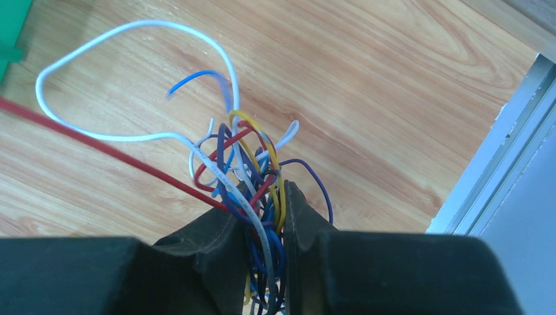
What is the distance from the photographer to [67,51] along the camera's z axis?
0.705 ft

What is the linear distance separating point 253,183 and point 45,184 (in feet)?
0.685

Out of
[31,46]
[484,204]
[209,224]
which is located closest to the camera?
[209,224]

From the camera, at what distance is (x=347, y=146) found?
0.228 meters

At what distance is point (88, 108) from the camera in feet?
0.723

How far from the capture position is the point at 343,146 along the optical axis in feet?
0.748

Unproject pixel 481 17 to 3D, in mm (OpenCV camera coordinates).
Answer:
(160, -108, 216)

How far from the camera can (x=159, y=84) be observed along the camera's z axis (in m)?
0.219

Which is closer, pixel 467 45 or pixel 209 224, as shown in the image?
pixel 209 224

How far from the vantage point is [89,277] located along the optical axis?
0.103 ft

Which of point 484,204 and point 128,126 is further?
point 484,204

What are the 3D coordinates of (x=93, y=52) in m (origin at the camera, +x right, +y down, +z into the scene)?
(-0.140, -0.080, 0.215)

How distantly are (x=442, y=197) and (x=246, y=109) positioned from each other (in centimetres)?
17.9

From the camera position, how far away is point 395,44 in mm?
219

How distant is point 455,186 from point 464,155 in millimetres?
27

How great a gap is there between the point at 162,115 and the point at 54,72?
0.089 meters

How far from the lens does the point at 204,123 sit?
0.224 metres
